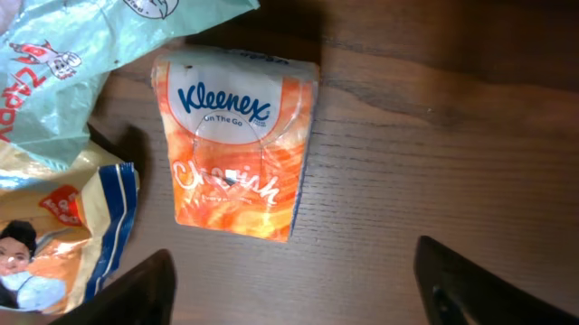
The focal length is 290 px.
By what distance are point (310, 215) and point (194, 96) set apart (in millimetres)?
90

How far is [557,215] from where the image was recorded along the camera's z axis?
14.2 centimetres

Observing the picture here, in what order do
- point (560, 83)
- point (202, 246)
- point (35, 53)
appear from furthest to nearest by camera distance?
point (202, 246) > point (560, 83) > point (35, 53)

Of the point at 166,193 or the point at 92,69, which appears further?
the point at 166,193

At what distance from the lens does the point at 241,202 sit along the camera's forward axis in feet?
0.378

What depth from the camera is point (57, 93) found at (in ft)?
0.326

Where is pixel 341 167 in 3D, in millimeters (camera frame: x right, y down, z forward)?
(25, 3, 137)

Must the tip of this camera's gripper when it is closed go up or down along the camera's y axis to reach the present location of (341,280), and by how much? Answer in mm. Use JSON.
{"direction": "down", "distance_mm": 40}

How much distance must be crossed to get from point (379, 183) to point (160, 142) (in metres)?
0.106

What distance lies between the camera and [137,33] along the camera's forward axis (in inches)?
3.40

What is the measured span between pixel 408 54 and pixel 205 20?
0.235 feet

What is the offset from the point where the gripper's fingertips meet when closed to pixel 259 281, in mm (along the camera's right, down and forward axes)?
(-18, 44, 98)

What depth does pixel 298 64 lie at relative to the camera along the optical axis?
0.100m

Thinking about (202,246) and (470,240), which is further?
(202,246)

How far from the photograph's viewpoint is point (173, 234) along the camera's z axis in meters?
0.174

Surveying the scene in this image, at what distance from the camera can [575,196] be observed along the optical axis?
0.135 m

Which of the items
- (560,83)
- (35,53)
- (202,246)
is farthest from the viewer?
(202,246)

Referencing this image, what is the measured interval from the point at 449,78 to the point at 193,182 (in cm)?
10.5

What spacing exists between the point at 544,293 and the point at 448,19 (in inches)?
7.02

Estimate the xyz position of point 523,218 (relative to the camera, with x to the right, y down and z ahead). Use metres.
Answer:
(0.117, 0.028, 0.144)

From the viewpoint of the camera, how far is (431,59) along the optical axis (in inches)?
4.22

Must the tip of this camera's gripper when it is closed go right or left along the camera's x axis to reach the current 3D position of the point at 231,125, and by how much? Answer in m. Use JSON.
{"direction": "left", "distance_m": 0.018}

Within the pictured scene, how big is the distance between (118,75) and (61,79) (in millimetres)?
30

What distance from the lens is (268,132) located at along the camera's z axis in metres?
0.096

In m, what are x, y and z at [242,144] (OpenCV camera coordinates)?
(-0.015, -0.006, 0.099)

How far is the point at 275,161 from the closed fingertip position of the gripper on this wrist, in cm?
3.6

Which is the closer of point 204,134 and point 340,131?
point 204,134
